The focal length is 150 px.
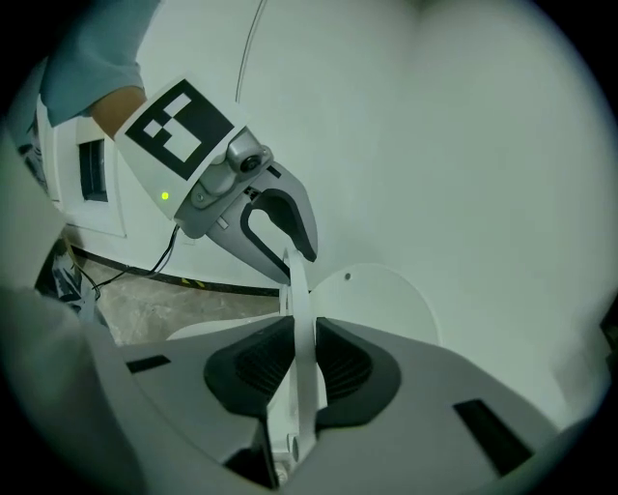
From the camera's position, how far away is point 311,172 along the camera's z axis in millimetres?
705

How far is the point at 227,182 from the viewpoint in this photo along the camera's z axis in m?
0.092

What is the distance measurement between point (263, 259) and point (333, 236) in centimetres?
84.6

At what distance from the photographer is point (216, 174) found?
0.088 m

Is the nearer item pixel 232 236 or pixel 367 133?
pixel 232 236

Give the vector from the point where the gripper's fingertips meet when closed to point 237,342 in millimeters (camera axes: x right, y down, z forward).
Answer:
(-27, -7, -49)

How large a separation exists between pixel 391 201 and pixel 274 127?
63.1cm

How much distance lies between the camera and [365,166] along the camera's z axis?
739 millimetres

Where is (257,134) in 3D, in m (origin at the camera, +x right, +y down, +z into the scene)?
(-0.237, -0.509, 0.558)

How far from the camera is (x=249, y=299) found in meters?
0.953

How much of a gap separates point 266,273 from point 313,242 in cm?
6.0

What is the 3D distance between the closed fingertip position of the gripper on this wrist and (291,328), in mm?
14

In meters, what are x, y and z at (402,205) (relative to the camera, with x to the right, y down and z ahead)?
(0.384, -0.165, 0.531)

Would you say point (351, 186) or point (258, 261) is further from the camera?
point (351, 186)

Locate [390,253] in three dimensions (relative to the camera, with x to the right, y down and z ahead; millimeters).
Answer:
(339, 34, 559)

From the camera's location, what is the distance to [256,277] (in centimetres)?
100.2

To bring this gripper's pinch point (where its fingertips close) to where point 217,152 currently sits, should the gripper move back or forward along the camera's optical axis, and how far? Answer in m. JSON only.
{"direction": "back", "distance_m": 0.037}

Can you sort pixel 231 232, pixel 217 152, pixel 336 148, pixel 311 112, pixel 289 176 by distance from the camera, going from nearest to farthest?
pixel 217 152
pixel 231 232
pixel 289 176
pixel 311 112
pixel 336 148

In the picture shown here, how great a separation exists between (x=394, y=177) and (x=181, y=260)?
1.334 metres

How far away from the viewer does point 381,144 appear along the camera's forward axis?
660mm

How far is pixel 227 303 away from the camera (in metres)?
0.876

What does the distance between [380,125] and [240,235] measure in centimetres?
93.7

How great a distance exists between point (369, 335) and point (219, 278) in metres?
1.113

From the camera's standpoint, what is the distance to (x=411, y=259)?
463mm

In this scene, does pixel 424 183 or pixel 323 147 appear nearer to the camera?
pixel 424 183

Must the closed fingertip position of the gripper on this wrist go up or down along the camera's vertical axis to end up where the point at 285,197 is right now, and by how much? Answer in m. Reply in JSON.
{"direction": "up", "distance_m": 0.102}

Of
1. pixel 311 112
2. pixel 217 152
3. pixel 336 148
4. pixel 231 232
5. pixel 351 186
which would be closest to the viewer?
pixel 217 152
